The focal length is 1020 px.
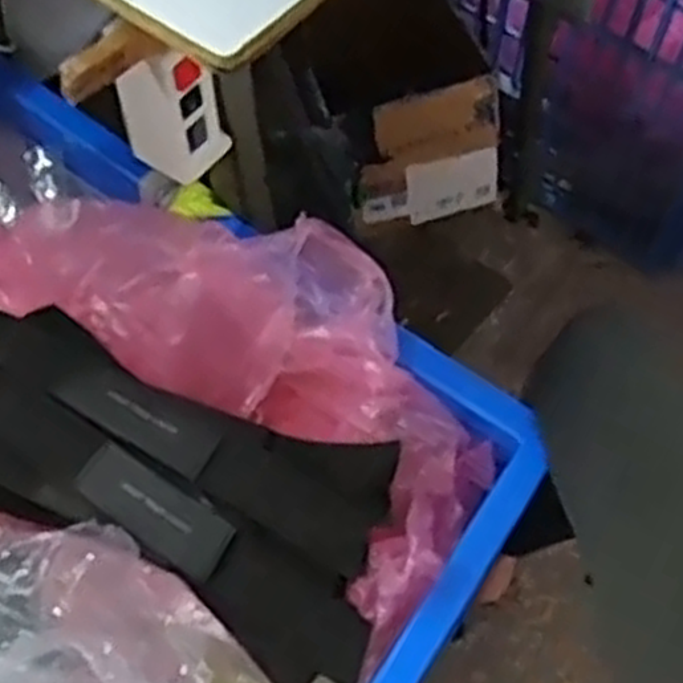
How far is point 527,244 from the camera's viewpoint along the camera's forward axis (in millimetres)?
1240

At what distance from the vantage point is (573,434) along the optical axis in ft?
2.318

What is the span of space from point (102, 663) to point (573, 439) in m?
0.358

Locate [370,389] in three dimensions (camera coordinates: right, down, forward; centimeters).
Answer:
(1.9, 3.0, 64.9)

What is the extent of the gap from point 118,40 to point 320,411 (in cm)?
28.3

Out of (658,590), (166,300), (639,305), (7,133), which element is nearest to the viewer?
(166,300)

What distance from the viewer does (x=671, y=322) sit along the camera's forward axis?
3.886 ft

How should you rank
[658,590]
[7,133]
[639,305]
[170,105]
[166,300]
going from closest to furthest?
1. [170,105]
2. [166,300]
3. [658,590]
4. [7,133]
5. [639,305]

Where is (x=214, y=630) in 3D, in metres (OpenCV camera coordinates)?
(-0.075, 0.170, 0.625)

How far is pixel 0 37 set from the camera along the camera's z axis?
0.800 m

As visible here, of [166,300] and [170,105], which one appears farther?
[166,300]

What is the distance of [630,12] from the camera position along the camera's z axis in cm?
99.4

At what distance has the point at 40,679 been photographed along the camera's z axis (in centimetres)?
50.1

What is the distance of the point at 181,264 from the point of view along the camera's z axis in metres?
0.656

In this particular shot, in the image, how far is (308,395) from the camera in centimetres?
70.5

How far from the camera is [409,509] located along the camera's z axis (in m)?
0.639

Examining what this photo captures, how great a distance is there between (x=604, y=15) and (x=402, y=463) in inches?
23.98

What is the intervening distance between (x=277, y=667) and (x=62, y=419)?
202mm

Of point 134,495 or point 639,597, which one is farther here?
point 639,597

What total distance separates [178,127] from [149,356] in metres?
0.158

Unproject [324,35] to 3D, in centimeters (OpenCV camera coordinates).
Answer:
(-1.5, -26.1, 85.0)

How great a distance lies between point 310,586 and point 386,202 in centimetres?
49.5

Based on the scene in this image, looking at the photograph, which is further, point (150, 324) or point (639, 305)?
point (639, 305)
